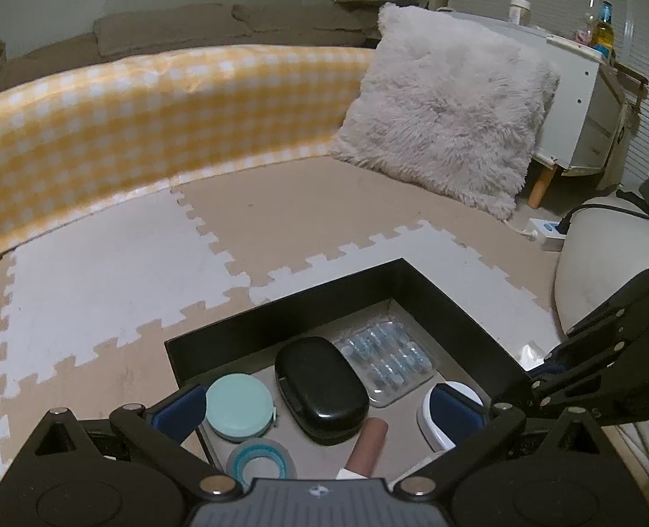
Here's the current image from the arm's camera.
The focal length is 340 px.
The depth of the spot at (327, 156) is 66 centimetres.
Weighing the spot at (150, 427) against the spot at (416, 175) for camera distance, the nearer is the spot at (150, 427).
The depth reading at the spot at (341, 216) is 47 centimetres.
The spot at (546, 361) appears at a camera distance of 19 centimetres.
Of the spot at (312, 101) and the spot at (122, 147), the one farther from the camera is the spot at (312, 101).
